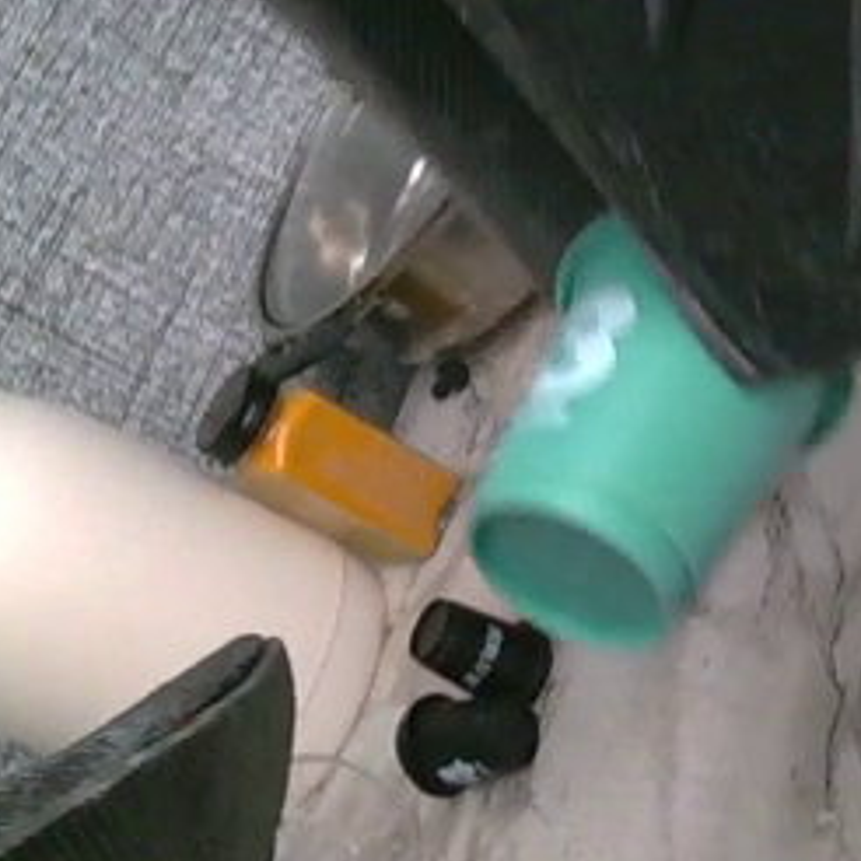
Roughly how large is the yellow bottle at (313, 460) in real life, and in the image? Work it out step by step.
Real size ≈ 10.9 cm
Opposite edges: (211, 407), (441, 527)
Size in the image = √((441 - 211)² + (527 - 407)²) = 259 px
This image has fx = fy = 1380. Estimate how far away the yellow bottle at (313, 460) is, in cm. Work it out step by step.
Depth = focal length × real size / size in the image = 1380 × 10.9 / 259 = 58.1 cm
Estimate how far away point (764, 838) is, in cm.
36.9
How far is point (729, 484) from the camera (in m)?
0.141
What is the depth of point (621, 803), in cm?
42.1
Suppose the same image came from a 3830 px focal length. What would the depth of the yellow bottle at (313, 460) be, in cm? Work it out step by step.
Depth = focal length × real size / size in the image = 3830 × 10.9 / 259 = 161.2 cm
